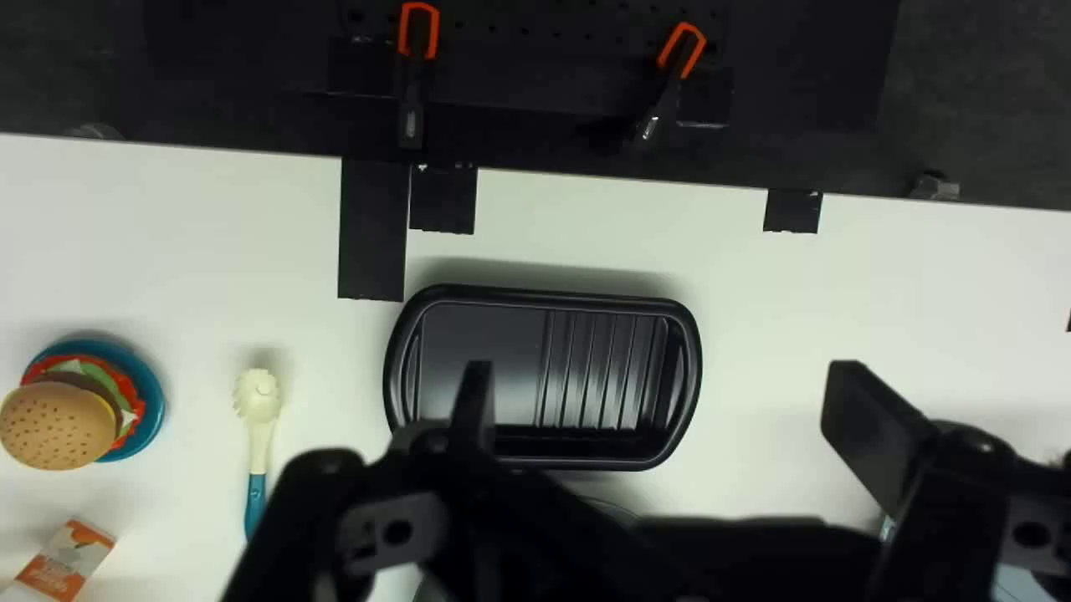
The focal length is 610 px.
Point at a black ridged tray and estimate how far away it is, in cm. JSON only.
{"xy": [691, 367], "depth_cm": 50.5}
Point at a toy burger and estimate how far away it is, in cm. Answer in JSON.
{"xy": [58, 424], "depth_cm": 40.5}
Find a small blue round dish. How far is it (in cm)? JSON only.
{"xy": [151, 400], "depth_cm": 46.3}
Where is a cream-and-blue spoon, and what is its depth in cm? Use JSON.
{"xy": [258, 443], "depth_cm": 48.8}
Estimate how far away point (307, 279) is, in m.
0.471
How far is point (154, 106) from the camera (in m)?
1.116
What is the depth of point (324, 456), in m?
0.108
